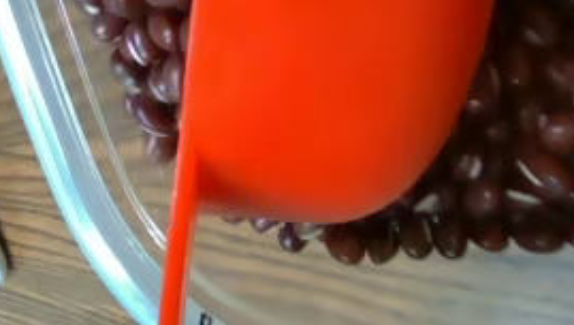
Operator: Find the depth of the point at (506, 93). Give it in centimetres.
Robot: I'd estimate 10.7cm.
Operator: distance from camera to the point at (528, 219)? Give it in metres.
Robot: 0.108m, roughly.
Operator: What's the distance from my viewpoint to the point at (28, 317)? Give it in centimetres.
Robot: The depth is 31.7cm.
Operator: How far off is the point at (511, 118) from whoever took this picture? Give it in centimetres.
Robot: Looks like 10.7cm.
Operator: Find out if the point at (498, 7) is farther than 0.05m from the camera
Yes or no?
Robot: yes
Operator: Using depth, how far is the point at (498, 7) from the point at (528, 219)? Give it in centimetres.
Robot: Straight line: 3.1cm.
